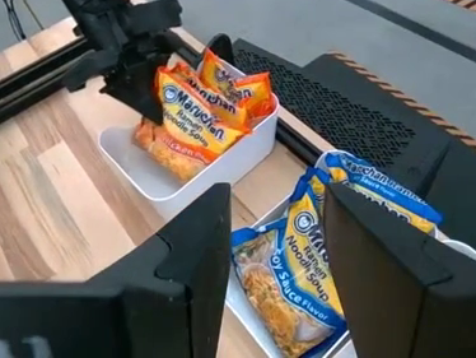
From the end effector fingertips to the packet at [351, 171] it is 13 in.
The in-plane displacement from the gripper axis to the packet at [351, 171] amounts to 4 in to the right and 5 in down.
